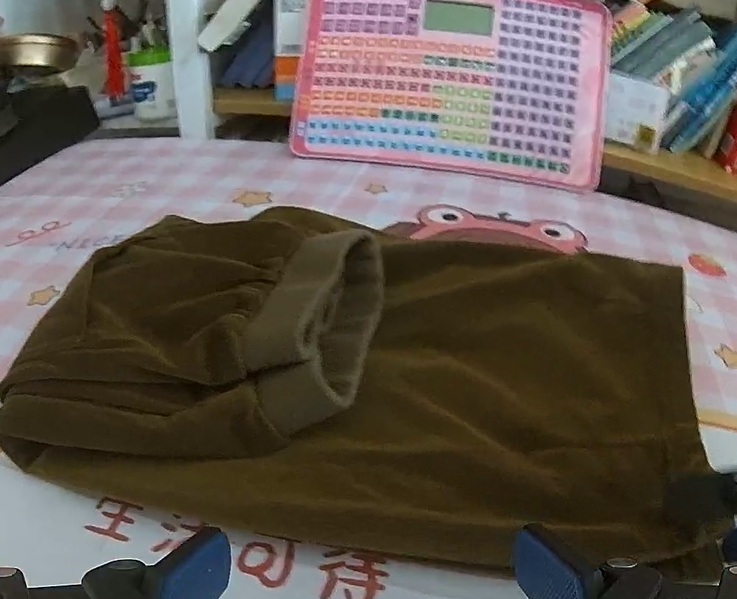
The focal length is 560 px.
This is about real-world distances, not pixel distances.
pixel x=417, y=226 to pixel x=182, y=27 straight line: 15.3 inches.
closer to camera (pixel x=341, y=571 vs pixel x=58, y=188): Pixel x=341, y=571.
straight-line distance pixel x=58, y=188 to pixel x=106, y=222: 5.7 inches.
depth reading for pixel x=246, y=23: 22.9 inches.
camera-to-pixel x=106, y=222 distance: 18.2 inches.
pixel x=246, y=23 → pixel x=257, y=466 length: 21.1 inches.
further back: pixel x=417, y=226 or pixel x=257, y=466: Pixel x=417, y=226.
